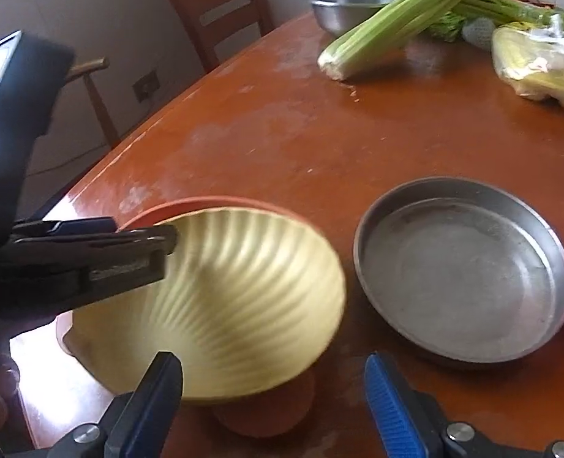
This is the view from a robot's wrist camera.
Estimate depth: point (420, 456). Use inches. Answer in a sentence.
Point (420, 456) lies at roughly 2.6 in from the camera.
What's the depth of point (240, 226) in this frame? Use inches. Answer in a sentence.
The range from the camera to point (240, 226) is 8.9 in.
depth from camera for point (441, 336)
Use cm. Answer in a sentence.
The camera is separated from point (441, 336) by 18.7 cm.
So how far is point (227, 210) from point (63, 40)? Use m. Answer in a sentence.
The real-world distance between point (227, 210) and point (63, 40) is approximately 0.989 m.
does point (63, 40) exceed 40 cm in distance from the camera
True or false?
True
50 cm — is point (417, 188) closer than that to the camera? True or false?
True
